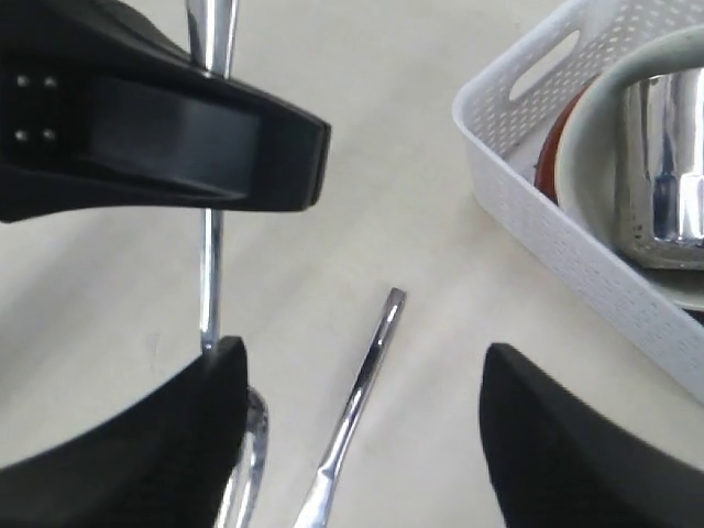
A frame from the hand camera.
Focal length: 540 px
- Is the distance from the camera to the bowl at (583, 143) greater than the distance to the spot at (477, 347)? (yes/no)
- No
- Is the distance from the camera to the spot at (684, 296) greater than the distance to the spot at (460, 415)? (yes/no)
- No
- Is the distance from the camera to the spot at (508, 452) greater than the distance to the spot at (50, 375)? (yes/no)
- No
